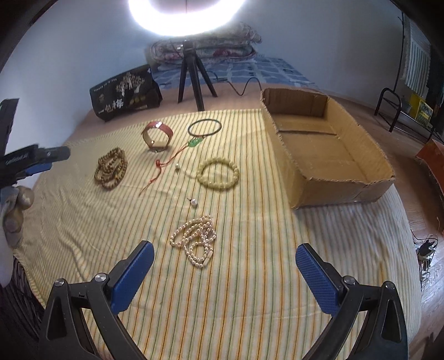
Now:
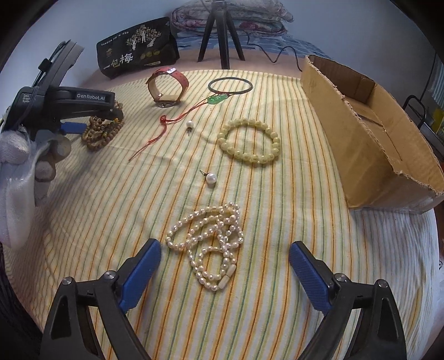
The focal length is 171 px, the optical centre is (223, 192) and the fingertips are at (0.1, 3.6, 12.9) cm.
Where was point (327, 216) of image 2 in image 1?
[273, 216]
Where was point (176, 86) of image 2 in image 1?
[163, 135]
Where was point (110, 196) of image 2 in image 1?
[129, 220]
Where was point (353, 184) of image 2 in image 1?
[290, 191]
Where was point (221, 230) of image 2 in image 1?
[202, 231]
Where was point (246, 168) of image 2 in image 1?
[216, 192]
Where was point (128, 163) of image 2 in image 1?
[138, 197]
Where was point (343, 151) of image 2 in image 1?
[283, 169]
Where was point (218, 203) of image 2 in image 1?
[199, 216]
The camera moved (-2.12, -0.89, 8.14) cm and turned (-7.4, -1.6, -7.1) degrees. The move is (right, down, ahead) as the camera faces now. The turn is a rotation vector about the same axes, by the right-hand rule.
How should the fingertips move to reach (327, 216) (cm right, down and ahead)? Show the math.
In image 1: (273, 216)
Lens distortion: too large to triangulate
Estimated depth ≈ 12.0 cm
Right of the camera ≈ 8.4 cm
Down from the camera ≈ 2.0 cm
From the fingertips = (right, down, depth) - fingertips = (8.4, 2.0, 12.0) - (0.1, 3.6, 12.9) = (8.3, -1.6, -0.9) cm
Is that point where the fingertips would close? no
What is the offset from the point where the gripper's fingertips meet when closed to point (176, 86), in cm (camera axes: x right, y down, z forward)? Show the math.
In image 1: (163, 135)
Lens distortion: too large to triangulate
Estimated depth ≈ 23.9 cm
Right of the camera ≈ -7.9 cm
Down from the camera ≈ -17.9 cm
From the fingertips = (right, down, depth) - fingertips = (-7.9, -17.9, 23.9) - (0.1, 3.6, 12.9) = (-8.0, -21.5, 11.0) cm
Is that point where the fingertips would close? no
